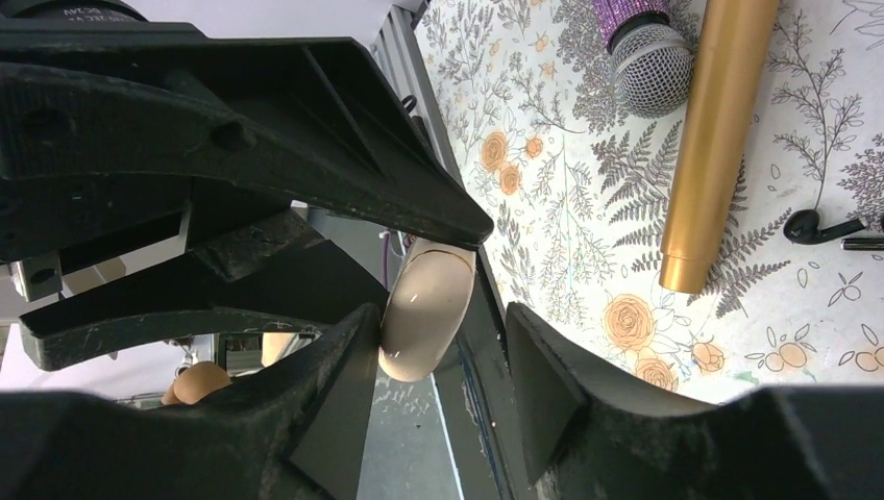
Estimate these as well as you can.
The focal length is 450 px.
Assuming they are the same real size, which would fill more of this camera's frame, the cream earbud @ column 431, row 294 or the gold cylinder @ column 707, row 195? -> The cream earbud.
If a text caption were centered exactly between the gold cylinder @ column 707, row 195 and the cream earbud @ column 431, row 294, on which side of the caption would the cream earbud @ column 431, row 294 be: left or right? -> Left.
Does a push to the right in the image carry the cream earbud @ column 431, row 294 away from or toward the gold cylinder @ column 707, row 195? -> Toward.
Measuring distance in pixels from the image's bottom edge, which of the gold cylinder @ column 707, row 195 or the cream earbud @ column 431, row 294 is closer? -> The cream earbud.
If y counts upward from the bottom of the image, does max(y of the cream earbud @ column 431, row 294, y of the gold cylinder @ column 707, row 195) equal the y of the cream earbud @ column 431, row 294? -> No.
